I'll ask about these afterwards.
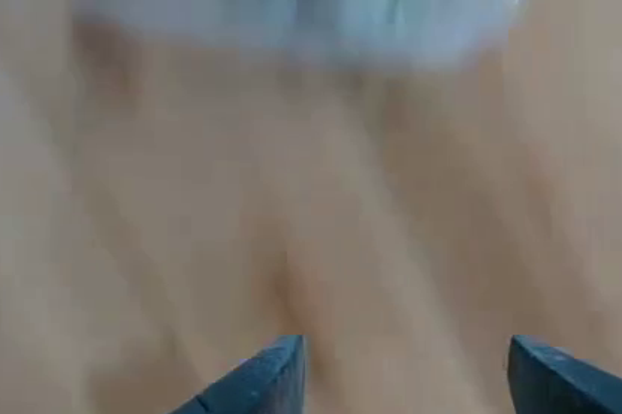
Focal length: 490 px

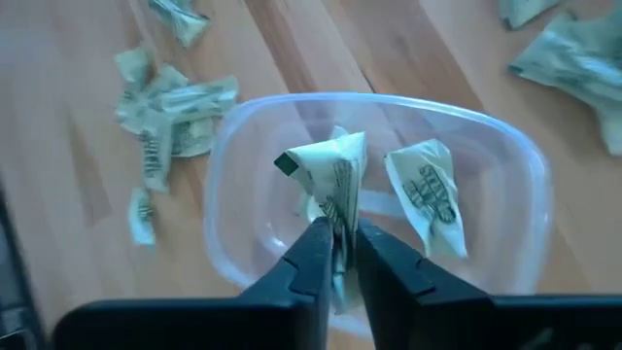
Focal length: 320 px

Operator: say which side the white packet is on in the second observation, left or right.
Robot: Right
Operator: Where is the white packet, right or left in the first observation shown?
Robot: Right
